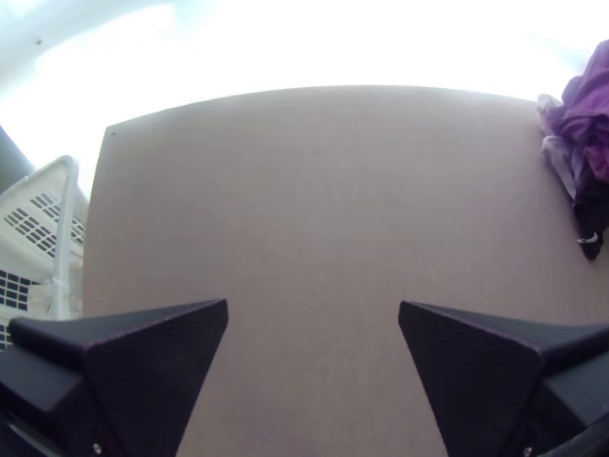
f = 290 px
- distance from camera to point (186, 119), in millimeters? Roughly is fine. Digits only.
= 427
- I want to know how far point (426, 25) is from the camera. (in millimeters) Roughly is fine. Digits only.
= 510
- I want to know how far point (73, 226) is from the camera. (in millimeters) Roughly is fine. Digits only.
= 339
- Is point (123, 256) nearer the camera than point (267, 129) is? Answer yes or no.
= yes
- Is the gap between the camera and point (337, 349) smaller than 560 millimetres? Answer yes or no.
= yes
